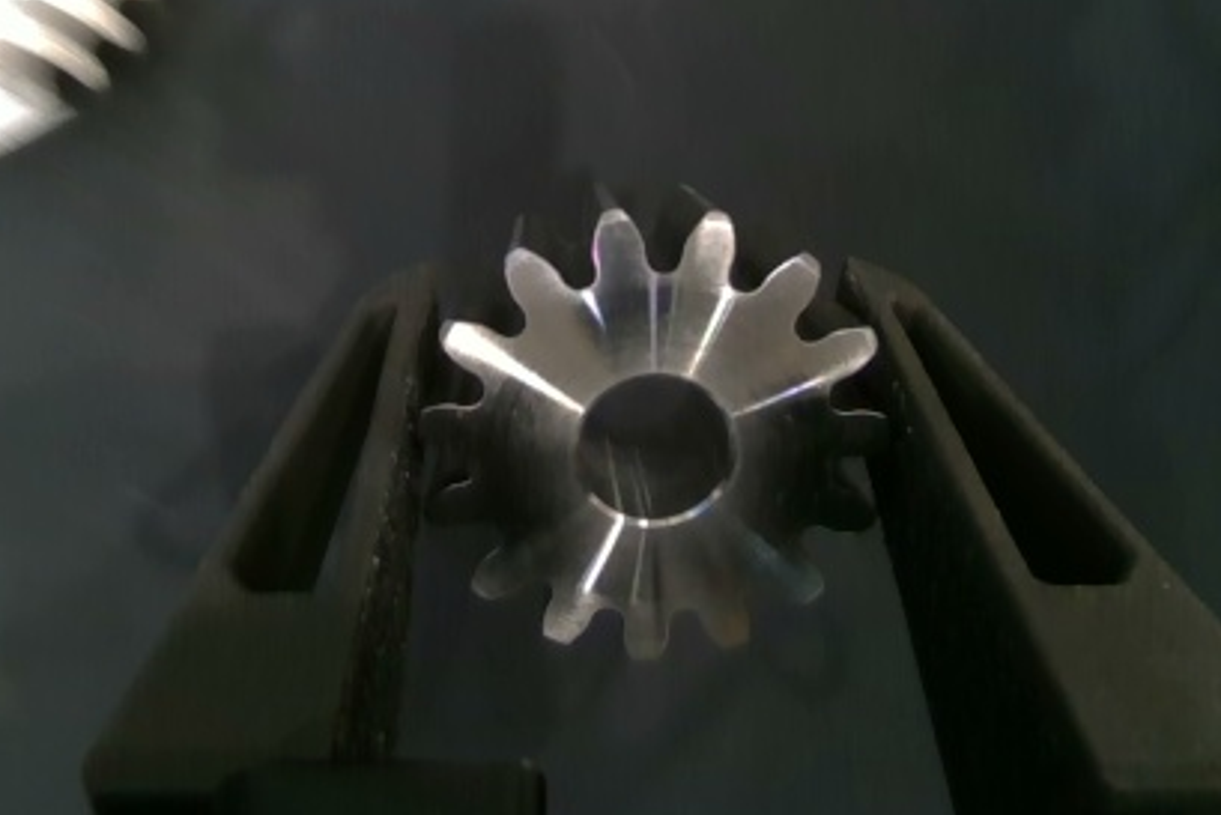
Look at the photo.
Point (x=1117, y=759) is 13.5 centimetres above the table.
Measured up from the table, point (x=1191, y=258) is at 0.0 centimetres.
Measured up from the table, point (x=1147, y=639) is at 12.7 centimetres.
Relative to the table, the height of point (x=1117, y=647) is 12.7 centimetres.
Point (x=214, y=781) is 12.9 centimetres above the table.
